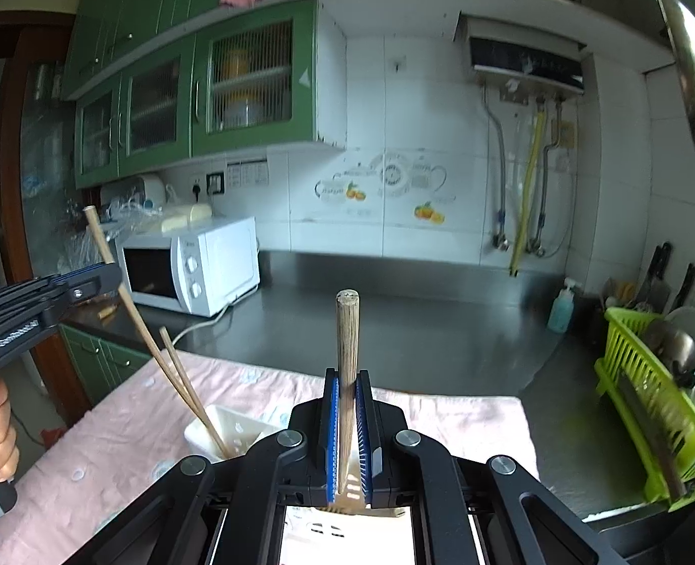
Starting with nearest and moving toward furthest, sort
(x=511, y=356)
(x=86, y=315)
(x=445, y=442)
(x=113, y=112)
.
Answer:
1. (x=445, y=442)
2. (x=511, y=356)
3. (x=113, y=112)
4. (x=86, y=315)

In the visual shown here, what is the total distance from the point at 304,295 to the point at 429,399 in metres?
0.611

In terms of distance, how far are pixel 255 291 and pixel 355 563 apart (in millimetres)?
929

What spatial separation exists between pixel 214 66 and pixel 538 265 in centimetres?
117.4

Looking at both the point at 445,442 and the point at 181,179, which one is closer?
the point at 445,442

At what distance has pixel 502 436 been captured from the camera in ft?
1.369

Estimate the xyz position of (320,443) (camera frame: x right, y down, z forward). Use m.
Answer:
(-0.007, 0.044, 0.077)

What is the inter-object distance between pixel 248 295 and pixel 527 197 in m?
0.974

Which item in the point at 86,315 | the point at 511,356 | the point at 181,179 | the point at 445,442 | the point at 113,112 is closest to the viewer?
the point at 445,442

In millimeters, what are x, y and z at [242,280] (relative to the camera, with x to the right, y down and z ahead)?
(-344, -9, 985)

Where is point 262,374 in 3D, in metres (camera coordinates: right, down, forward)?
(-0.171, 0.185, 0.591)

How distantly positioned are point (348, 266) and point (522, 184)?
649 mm

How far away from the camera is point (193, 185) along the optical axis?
1105mm

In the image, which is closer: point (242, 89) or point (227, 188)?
point (242, 89)

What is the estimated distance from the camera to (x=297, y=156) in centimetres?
99.5

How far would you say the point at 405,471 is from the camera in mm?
69

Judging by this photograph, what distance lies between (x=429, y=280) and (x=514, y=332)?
0.336m

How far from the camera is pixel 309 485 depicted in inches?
2.50

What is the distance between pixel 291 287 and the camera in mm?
1100

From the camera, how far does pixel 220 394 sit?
0.521 metres

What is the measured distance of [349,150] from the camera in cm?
95.3

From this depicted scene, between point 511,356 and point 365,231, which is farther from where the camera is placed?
point 365,231

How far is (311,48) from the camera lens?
0.577 metres
